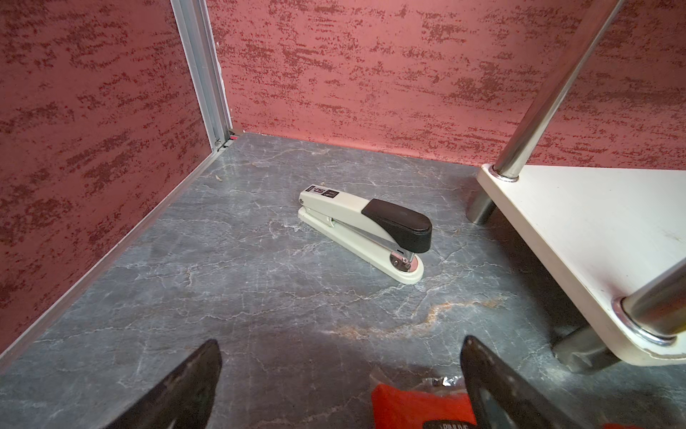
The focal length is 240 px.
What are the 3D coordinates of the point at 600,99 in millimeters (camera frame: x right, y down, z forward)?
(384, -157, 355)

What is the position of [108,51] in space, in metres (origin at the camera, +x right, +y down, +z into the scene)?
(-0.253, -0.164, 0.261)

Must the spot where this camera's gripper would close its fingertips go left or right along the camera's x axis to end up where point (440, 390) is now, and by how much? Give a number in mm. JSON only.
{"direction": "right", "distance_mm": 68}

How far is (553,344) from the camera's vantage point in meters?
0.20

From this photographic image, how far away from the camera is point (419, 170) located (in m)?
0.39

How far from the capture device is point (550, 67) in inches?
13.38

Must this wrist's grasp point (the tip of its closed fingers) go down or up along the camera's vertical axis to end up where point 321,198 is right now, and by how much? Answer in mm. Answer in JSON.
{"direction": "up", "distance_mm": 65}

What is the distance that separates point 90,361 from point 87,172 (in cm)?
18.8

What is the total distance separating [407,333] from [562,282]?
0.402 ft

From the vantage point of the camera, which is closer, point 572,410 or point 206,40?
point 572,410

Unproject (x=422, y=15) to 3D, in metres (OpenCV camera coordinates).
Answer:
(0.111, -0.250, 0.326)

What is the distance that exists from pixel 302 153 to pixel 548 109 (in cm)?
31.0

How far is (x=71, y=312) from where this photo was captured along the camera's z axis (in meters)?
0.20

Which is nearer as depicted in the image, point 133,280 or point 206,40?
point 133,280

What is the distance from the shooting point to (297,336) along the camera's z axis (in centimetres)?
19.5

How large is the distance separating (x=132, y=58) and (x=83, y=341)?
11.43 inches

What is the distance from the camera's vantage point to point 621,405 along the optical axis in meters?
0.18

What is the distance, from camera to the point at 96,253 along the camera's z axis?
27.9 cm

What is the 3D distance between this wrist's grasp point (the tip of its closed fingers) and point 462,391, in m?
0.12

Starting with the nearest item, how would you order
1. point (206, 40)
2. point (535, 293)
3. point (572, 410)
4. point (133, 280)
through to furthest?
point (572, 410)
point (133, 280)
point (535, 293)
point (206, 40)

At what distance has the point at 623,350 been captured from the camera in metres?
0.15

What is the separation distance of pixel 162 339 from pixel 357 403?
15.4 cm

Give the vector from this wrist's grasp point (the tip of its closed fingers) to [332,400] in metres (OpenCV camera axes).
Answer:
(-0.005, 0.071, 0.073)

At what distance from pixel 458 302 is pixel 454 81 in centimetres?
30.9

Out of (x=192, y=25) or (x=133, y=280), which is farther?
(x=192, y=25)

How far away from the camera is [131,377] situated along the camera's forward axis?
6.58 inches

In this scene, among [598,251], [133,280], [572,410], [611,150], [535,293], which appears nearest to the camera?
[572,410]
